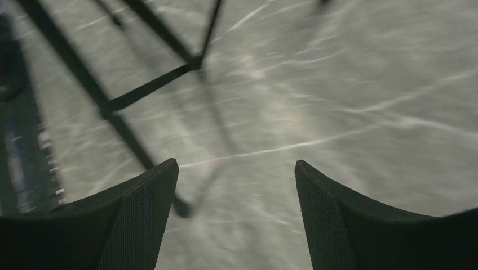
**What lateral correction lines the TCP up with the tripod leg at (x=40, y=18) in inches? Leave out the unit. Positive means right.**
-4.4

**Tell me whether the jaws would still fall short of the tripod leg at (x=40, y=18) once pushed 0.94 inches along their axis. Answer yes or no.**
yes

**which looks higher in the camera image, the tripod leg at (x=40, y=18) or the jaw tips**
the tripod leg at (x=40, y=18)

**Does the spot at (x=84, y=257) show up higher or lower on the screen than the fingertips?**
lower

